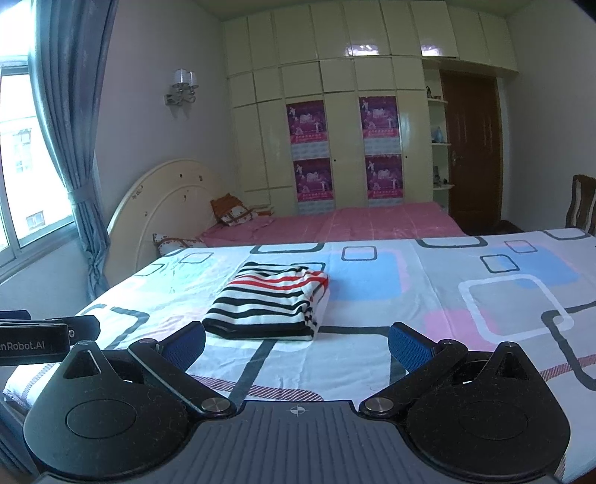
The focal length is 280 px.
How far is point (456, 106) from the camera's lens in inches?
99.58

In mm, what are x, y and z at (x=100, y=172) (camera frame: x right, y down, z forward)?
(-1018, -440, 1119)

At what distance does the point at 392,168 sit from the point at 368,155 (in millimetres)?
270

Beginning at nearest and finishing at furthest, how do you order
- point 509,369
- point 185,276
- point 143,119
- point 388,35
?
point 509,369 → point 185,276 → point 143,119 → point 388,35

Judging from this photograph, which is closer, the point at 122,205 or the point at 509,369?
the point at 509,369

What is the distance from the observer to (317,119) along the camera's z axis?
2.51m

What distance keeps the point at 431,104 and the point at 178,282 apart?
3075mm

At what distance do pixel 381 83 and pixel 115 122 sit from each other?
233.5 cm

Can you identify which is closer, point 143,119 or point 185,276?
point 185,276

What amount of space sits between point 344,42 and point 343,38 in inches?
1.84

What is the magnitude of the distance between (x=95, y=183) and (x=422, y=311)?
1.46m

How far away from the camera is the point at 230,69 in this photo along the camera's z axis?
2371 mm

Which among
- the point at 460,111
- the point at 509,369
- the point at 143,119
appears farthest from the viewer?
the point at 460,111

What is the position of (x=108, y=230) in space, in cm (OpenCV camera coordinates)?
(-93.4, -13.4, 113.9)

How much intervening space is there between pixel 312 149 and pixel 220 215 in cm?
116.8

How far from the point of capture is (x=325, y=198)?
281.6 cm

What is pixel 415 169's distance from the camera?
2.56 metres

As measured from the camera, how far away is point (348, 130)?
8.234 feet

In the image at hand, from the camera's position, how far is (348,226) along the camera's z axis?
1768 millimetres

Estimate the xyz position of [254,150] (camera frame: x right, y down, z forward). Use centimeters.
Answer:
(-44.5, -110.7, 271.9)

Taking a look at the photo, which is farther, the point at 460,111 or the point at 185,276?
the point at 460,111

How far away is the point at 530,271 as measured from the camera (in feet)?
1.76

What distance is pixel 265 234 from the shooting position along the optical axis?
2019 mm
